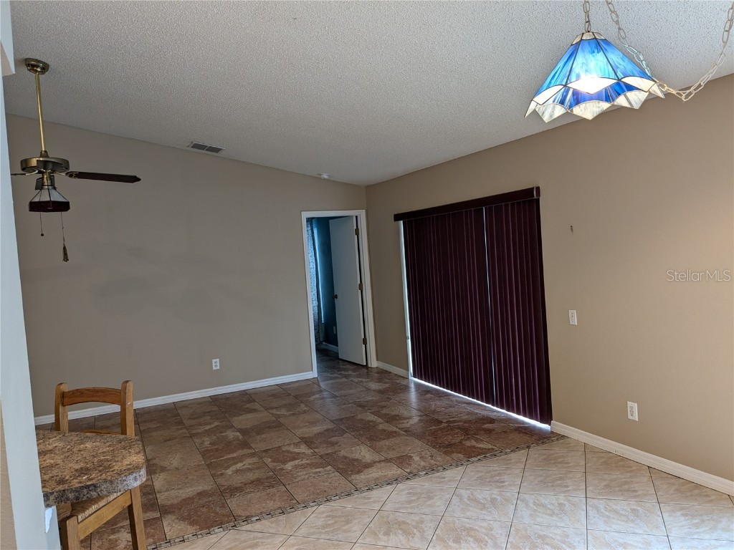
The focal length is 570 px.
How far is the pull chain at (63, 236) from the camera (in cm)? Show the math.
Opposite edges: (63, 213), (65, 262)
Real span ≈ 37.7 cm
Apparent span = √((65 − 63)² + (262 − 213)²) = 49 px
Depth = focal length × real span / apparent span = 570 × 37.7 / 49 = 438.6 cm
